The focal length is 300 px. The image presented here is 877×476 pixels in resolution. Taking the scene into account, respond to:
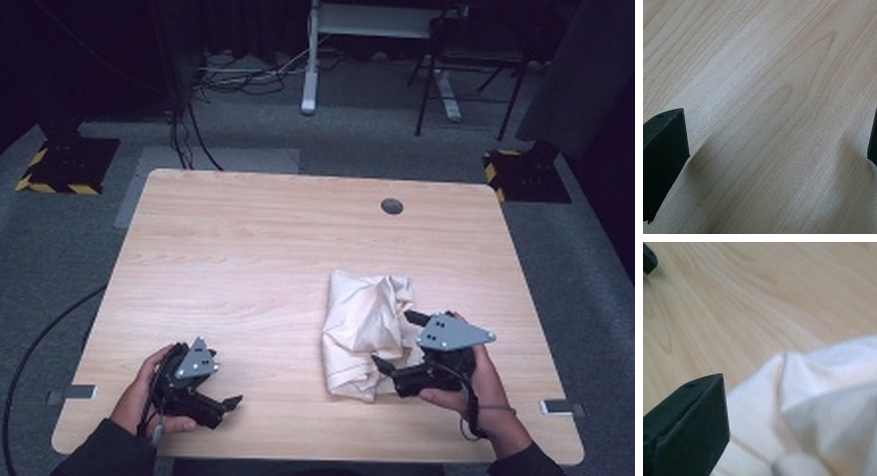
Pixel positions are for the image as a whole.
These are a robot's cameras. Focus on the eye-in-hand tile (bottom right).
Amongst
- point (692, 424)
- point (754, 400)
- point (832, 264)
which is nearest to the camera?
point (692, 424)

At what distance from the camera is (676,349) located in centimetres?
26.4

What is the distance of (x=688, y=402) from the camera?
0.257 ft

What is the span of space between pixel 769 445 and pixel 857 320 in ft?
0.527

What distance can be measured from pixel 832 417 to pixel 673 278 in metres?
0.229

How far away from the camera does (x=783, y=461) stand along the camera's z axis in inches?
7.31

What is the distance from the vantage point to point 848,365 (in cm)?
24.3

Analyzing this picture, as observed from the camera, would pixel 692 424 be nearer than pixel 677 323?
Yes

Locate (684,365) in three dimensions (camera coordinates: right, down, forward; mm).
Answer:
(-57, 6, 252)

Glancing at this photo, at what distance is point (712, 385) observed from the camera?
0.286 ft

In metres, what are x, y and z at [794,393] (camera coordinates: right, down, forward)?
(0.026, 0.026, 0.224)

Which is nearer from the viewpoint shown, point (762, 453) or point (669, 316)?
point (762, 453)

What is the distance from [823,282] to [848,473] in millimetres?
225

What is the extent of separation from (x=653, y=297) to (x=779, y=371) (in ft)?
0.494

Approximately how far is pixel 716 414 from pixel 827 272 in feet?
0.988

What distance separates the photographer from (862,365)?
0.798 ft

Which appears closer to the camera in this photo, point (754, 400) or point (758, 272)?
point (754, 400)

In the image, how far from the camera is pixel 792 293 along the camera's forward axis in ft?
1.047

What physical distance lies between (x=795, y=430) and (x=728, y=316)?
0.447ft

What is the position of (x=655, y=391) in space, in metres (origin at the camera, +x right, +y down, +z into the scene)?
(-0.073, 0.024, 0.235)

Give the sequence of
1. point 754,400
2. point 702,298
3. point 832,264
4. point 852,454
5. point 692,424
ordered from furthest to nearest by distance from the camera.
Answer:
1. point 832,264
2. point 702,298
3. point 754,400
4. point 852,454
5. point 692,424

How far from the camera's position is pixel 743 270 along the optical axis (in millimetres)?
347

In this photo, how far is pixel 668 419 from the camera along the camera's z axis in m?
0.071
